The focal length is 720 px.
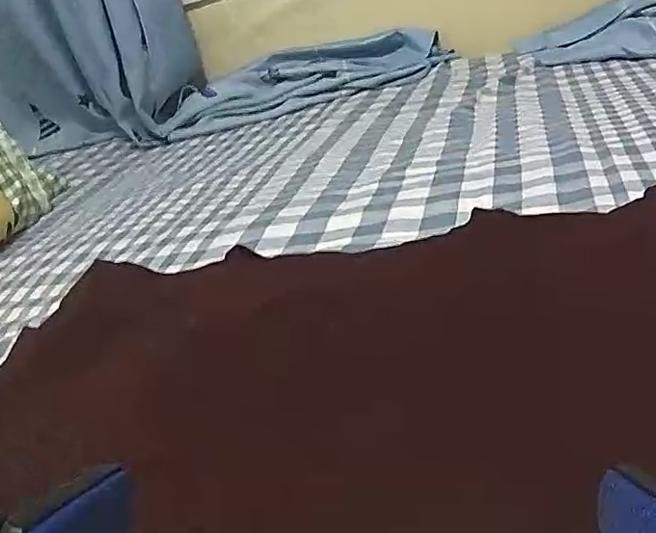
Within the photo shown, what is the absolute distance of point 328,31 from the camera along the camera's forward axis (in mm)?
1369

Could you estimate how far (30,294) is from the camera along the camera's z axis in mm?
744

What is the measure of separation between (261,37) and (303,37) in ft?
0.276

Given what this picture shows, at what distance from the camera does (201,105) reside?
4.346 feet

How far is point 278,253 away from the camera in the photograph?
65.8cm

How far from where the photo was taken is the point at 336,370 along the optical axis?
17.18 inches

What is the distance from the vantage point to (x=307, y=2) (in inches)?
53.23

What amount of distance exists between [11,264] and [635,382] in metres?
0.779

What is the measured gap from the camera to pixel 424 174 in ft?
2.477

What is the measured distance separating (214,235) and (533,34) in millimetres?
830

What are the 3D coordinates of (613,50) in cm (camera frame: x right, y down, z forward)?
(45.3, -35.2, 106.0)

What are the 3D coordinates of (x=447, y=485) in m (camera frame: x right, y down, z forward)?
(0.053, 0.099, 0.313)

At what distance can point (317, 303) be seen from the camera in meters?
0.523

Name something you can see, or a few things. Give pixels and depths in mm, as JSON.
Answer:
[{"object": "dark maroon garment", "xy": [397, 386], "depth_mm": 402}, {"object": "checked bedsheet", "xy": [552, 135], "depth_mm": 771}]

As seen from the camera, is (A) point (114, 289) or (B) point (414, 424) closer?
(B) point (414, 424)

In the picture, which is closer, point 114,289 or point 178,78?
point 114,289

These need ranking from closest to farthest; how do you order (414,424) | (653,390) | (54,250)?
1. (653,390)
2. (414,424)
3. (54,250)

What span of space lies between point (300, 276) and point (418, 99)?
0.595m
